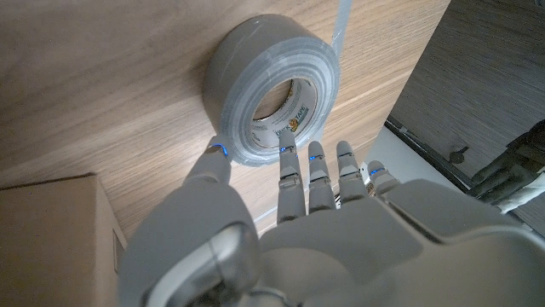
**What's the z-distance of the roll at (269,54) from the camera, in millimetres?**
Depth: 146 mm.

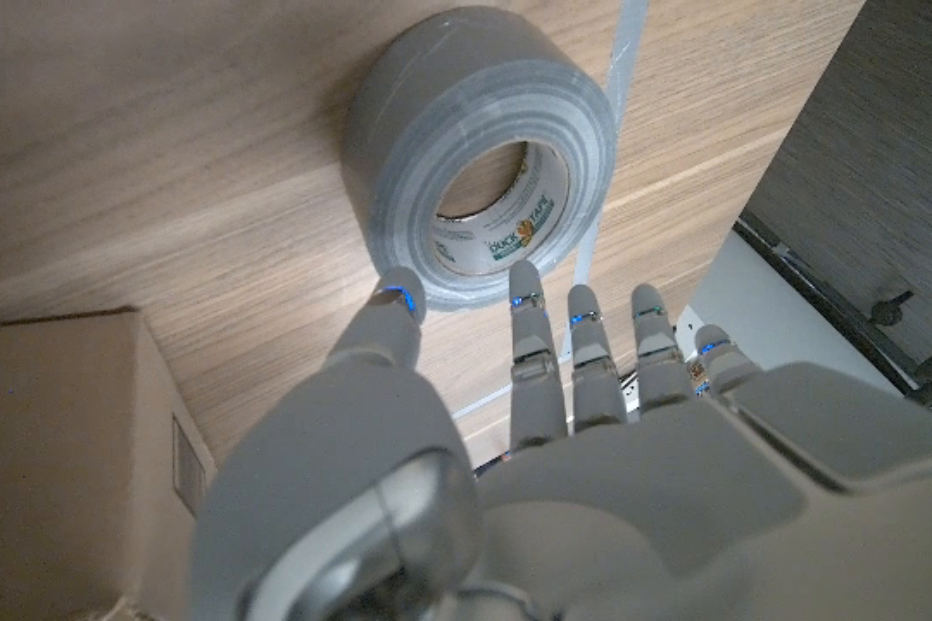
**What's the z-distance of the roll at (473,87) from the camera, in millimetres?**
Depth: 146 mm.

